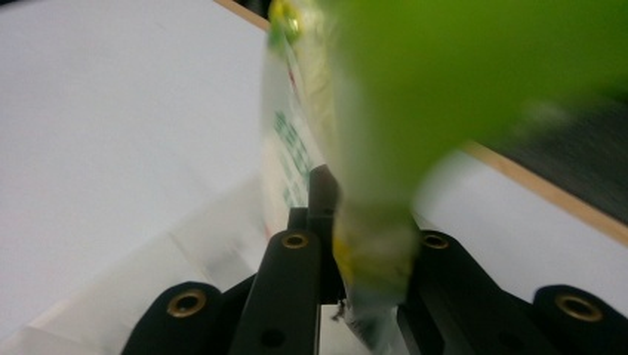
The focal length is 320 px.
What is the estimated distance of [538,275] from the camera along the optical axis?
23.1 cm

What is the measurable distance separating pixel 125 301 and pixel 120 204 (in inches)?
3.34

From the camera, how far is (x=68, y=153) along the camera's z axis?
30.5 cm

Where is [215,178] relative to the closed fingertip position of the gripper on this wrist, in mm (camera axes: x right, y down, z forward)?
(-96, -6, 173)

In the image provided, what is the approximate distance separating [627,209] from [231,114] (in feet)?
4.17

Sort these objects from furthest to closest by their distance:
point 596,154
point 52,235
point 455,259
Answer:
point 596,154 > point 52,235 > point 455,259

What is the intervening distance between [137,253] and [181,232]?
1.36 inches

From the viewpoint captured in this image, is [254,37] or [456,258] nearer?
[456,258]

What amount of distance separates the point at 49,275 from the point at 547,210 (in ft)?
1.27

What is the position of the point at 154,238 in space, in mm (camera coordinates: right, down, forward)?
(-124, 48, 250)

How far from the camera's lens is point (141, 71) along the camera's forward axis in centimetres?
38.2

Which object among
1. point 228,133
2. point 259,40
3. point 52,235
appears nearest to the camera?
point 52,235

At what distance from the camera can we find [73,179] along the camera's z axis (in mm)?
286

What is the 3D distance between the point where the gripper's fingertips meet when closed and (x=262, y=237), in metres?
0.15

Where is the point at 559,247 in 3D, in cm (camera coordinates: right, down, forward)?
(18.7, 5.4, 24.3)

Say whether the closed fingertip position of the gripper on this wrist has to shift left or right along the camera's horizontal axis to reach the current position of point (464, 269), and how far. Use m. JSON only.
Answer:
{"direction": "right", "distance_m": 0.022}

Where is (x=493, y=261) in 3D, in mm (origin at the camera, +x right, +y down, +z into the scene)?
(134, 62, 238)

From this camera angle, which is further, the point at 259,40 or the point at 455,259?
the point at 259,40

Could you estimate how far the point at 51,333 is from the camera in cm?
21.0

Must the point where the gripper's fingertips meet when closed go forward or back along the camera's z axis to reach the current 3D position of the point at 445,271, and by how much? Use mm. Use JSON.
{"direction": "back", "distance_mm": 48}

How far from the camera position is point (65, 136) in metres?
0.32

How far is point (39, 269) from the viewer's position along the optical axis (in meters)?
0.24

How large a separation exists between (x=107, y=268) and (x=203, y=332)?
231 millimetres

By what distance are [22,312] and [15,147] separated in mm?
178

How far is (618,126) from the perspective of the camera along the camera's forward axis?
1216 millimetres

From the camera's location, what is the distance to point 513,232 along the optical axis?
250 mm

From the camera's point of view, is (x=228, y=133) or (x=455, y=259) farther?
(x=228, y=133)
